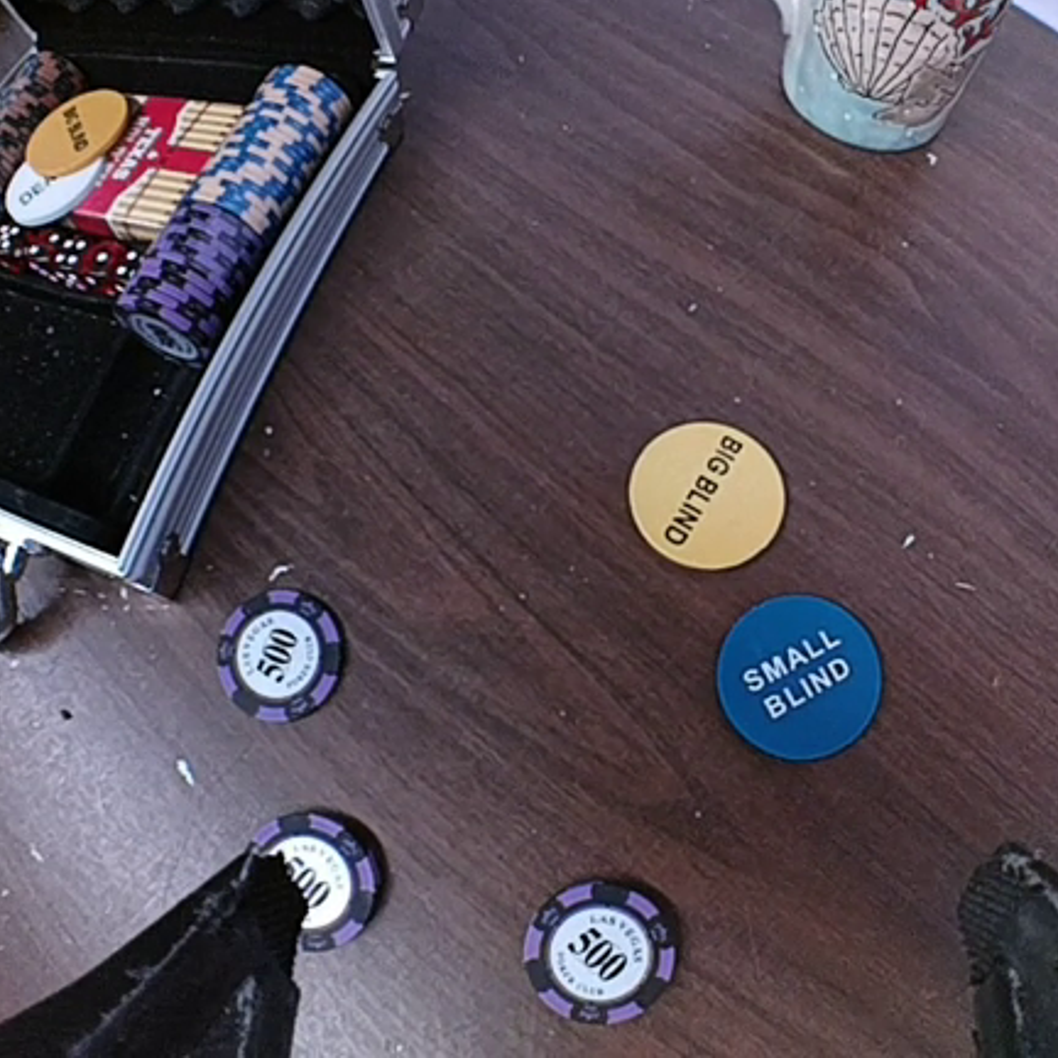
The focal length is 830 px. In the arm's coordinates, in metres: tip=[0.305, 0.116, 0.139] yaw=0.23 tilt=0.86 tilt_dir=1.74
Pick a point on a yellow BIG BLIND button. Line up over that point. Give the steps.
Yellow BIG BLIND button: pixel (706, 495)
Where the gripper would land: (603, 869)
Offset right in the image ≈ 0.032 m
Offset up in the image ≈ 0.110 m
Image right, in the arm's axes = (cos(yaw), sin(yaw)) = (cos(0.23), sin(0.23)) = (0.974, 0.228)
Image up, in the arm's axes = (-sin(yaw), cos(yaw)) = (-0.228, 0.974)
Move = offset right × image right + offset up × image up = 0.032 × (0.974, 0.228) + 0.110 × (-0.228, 0.974) = (0.006, 0.114) m
Target = tip + move = (0.305, 0.116) + (0.006, 0.114) = (0.311, 0.230) m
Distance to move = √(0.006² + 0.114²) = 0.114 m
Already lined up (within 0.02 m)? 0.114 ≥ 0.02, so no
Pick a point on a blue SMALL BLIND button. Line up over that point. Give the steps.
Blue SMALL BLIND button: pixel (799, 677)
Where the gripper would land: (603, 869)
Offset right in the image ≈ 0.057 m
Offset up in the image ≈ 0.053 m
Image right, in the arm's axes = (cos(yaw), sin(yaw)) = (cos(0.23), sin(0.23)) = (0.974, 0.228)
Image up, in the arm's axes = (-sin(yaw), cos(yaw)) = (-0.228, 0.974)
Move = offset right × image right + offset up × image up = 0.057 × (0.974, 0.228) + 0.053 × (-0.228, 0.974) = (0.043, 0.065) m
Target = tip + move = (0.305, 0.116) + (0.043, 0.065) = (0.348, 0.181) m
Distance to move = √(0.043² + 0.065²) = 0.078 m
Already lined up (within 0.02 m)? 0.078 ≥ 0.02, so no
